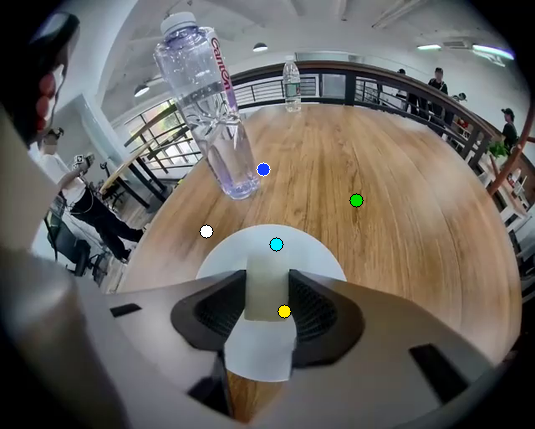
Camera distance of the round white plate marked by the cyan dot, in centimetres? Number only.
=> 14.4
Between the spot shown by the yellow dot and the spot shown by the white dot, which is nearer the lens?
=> spot shown by the yellow dot
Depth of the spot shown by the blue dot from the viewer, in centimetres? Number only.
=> 23.4
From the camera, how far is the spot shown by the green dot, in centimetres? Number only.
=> 16.2
